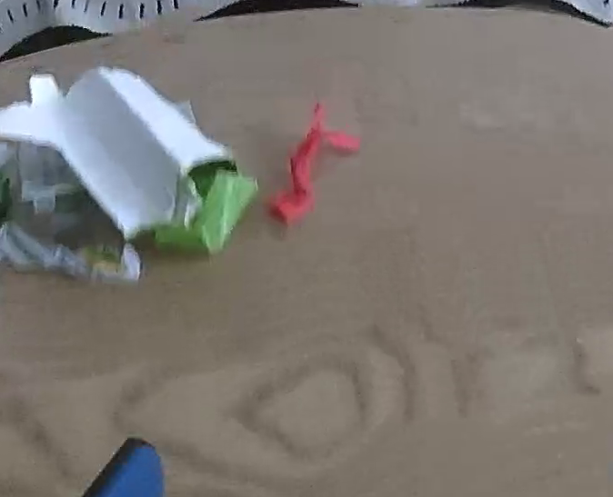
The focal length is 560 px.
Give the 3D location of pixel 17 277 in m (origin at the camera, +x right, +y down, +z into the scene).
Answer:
(-0.151, 0.012, 0.262)

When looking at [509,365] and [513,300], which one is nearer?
[509,365]

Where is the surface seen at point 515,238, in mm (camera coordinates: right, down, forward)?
(97, -5, 249)

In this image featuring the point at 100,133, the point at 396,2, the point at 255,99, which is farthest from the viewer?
the point at 396,2

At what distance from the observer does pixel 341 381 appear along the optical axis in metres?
0.204

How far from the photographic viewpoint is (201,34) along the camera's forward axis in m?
0.455

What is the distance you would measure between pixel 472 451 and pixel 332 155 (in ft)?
0.594

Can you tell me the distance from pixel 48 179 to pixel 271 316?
133mm

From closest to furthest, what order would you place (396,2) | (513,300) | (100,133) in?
(513,300)
(100,133)
(396,2)

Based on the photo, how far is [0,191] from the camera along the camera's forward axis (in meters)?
0.285

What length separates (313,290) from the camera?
0.238m

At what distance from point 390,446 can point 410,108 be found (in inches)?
8.79

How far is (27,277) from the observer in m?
0.261

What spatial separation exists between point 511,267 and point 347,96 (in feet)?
0.564

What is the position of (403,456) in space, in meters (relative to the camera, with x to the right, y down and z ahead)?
(0.032, 0.071, 0.180)

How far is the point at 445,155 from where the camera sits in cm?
29.9

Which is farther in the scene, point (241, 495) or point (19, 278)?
point (19, 278)

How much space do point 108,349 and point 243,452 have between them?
0.078m

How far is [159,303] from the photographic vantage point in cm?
24.0

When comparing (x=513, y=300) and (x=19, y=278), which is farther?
(x=19, y=278)

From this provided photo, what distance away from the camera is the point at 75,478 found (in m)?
0.183

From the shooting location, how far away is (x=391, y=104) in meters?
0.341

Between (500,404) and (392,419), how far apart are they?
0.132ft
